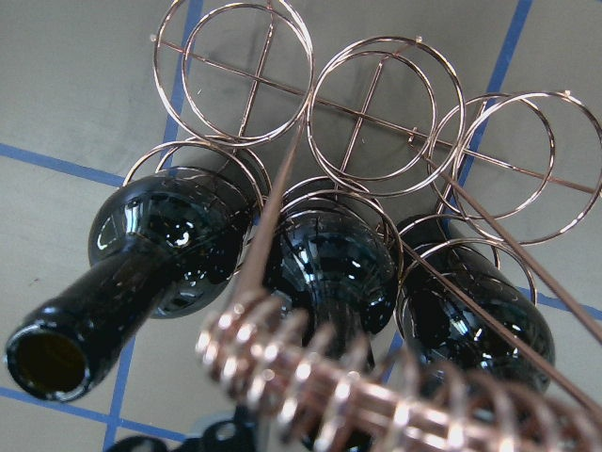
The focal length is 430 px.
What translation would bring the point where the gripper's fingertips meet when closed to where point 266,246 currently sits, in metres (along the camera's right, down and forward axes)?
(-0.030, -0.049, 0.045)

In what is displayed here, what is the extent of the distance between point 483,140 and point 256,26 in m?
0.199

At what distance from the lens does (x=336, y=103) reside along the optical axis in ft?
1.126

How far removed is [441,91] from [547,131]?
0.090 meters

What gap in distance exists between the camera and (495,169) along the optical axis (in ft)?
1.159

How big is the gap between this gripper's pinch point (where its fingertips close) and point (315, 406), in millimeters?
35

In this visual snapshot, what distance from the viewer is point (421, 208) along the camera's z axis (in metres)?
0.361

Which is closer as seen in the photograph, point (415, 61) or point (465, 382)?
point (465, 382)

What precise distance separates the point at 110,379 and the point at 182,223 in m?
0.301

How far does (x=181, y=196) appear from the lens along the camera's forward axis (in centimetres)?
20.1

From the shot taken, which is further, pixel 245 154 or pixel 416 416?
pixel 245 154

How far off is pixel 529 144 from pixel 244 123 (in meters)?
0.229

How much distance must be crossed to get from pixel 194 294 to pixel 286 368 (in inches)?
3.39

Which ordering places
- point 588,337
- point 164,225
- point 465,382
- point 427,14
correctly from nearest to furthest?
point 465,382, point 164,225, point 427,14, point 588,337

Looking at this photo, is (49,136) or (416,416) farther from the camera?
(49,136)

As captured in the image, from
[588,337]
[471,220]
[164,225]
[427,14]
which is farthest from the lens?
[588,337]

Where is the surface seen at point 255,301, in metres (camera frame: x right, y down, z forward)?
(-0.018, 0.027, 0.148)

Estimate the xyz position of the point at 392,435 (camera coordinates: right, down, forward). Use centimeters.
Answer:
(2.4, 6.0, 12.3)

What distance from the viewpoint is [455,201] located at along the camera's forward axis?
356 mm

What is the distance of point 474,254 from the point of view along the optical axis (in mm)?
278

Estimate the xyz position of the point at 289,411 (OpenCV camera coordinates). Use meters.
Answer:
(-0.005, 0.055, 0.126)

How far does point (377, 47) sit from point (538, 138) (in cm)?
14.8

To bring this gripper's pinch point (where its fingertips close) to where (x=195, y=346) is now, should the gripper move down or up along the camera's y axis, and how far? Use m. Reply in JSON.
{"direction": "down", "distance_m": 0.054}

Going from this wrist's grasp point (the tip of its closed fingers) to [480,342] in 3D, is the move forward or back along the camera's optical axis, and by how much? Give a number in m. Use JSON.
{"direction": "forward", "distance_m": 0.050}

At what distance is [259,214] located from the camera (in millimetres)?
288

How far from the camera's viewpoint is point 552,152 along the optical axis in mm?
334

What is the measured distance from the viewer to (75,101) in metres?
0.349
